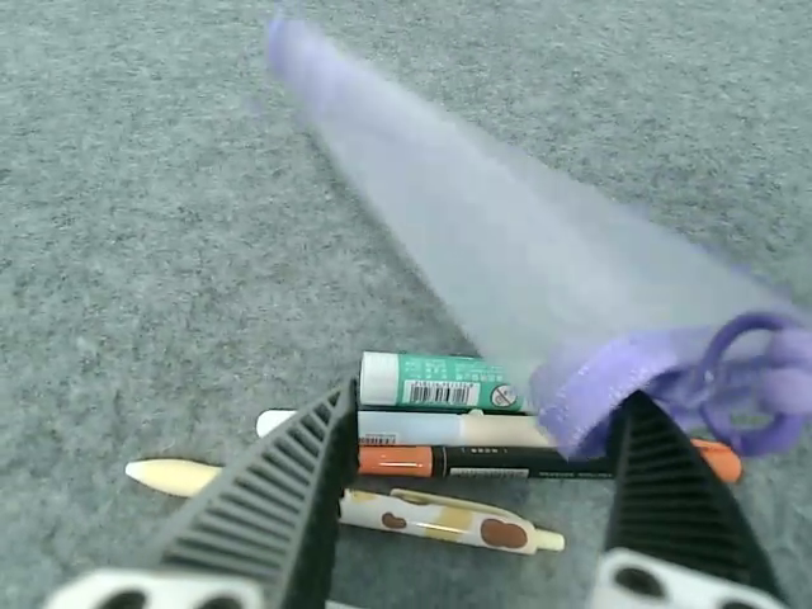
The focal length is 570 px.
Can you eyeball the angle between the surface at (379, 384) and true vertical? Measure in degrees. Roughly 46 deg.
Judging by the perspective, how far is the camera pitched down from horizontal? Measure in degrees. Roughly 52 deg.
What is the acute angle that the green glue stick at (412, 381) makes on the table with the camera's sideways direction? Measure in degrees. Roughly 1 deg.
